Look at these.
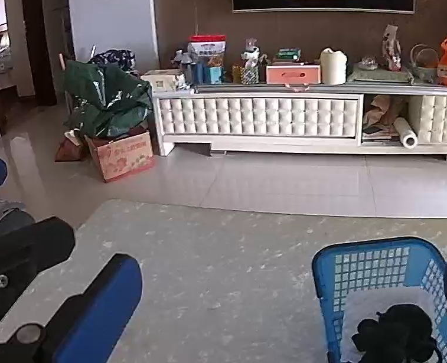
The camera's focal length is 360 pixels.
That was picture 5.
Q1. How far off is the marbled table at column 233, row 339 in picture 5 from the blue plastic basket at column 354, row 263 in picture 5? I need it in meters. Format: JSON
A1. {"estimate_m": 0.21}

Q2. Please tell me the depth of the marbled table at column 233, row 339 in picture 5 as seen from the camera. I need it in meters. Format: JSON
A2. {"estimate_m": 0.50}

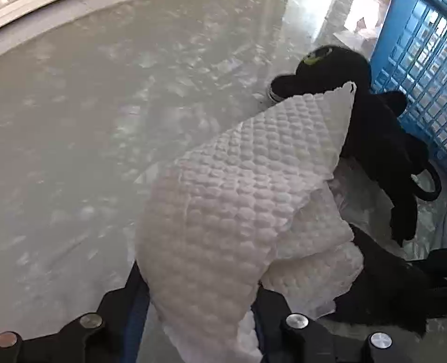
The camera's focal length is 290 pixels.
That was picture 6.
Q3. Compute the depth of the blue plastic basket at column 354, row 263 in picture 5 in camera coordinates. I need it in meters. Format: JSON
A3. {"estimate_m": 0.47}

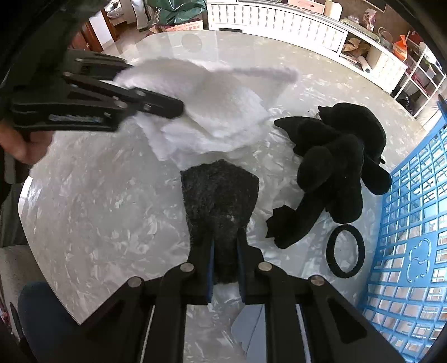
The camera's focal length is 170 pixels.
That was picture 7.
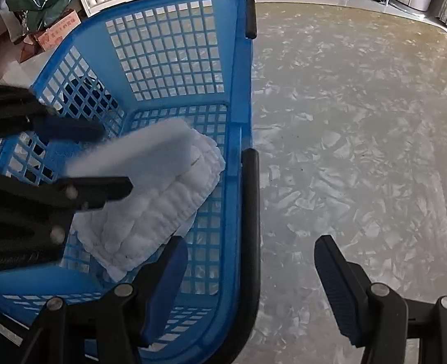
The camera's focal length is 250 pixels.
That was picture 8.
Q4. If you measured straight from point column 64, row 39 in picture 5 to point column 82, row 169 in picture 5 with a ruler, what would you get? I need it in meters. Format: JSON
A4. {"estimate_m": 1.70}

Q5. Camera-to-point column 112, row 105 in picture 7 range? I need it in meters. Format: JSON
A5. {"estimate_m": 0.06}

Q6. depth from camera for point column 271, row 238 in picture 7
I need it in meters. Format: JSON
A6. {"estimate_m": 0.11}

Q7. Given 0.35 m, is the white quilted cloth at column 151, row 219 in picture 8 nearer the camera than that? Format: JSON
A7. {"estimate": true}

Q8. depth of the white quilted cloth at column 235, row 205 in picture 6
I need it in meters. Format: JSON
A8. {"estimate_m": 0.09}

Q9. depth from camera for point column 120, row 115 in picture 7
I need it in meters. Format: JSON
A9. {"estimate_m": 0.07}

